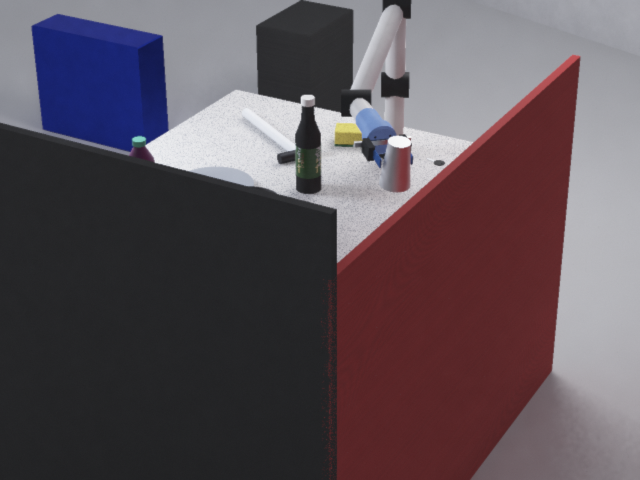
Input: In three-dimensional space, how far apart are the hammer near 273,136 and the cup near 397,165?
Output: 0.67 meters
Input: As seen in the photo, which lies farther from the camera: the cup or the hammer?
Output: the hammer
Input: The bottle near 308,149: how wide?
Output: 0.06 meters
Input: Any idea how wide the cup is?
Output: 0.06 meters
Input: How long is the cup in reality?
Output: 0.11 meters
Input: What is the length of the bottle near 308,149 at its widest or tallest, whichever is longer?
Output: 0.24 meters
